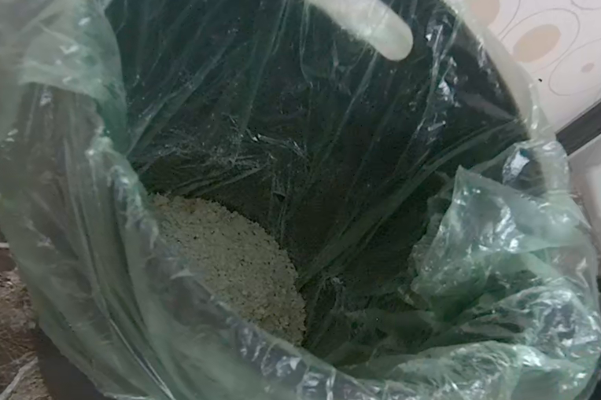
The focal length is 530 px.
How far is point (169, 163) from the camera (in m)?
0.348
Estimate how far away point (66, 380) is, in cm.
32.4
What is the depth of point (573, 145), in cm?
84.9
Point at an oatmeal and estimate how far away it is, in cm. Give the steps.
Location: (228, 264)
Endpoints: (167, 195), (304, 324)
Span in pixels = √((304 − 167)² + (324 − 195)²) = 188 px
Real span ≈ 13.2 cm
Distance from the camera = focal length × real span / span in pixels = 530 × 13.2 / 188 = 37.2 cm
